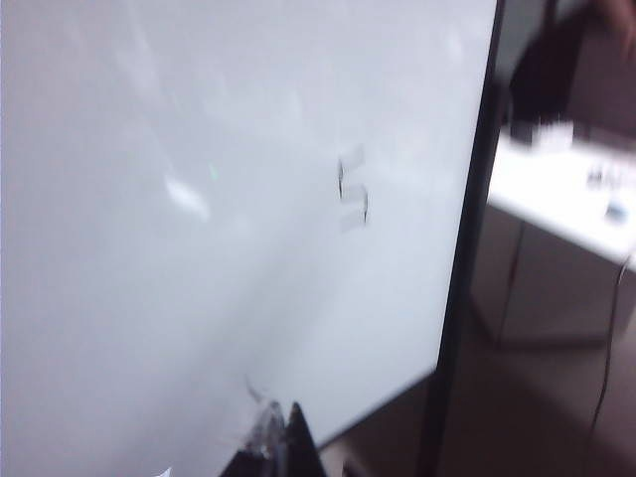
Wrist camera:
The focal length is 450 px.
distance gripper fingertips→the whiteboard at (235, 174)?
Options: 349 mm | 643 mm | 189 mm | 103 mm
349 mm

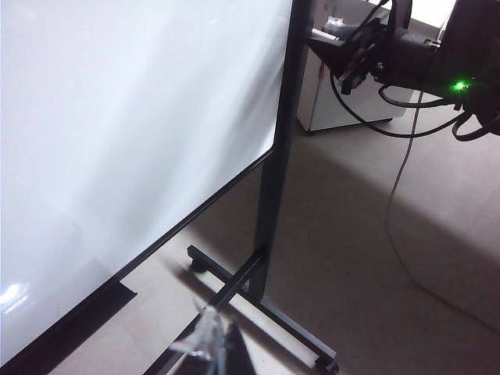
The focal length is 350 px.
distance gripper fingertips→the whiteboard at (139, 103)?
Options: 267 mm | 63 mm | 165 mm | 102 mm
267 mm

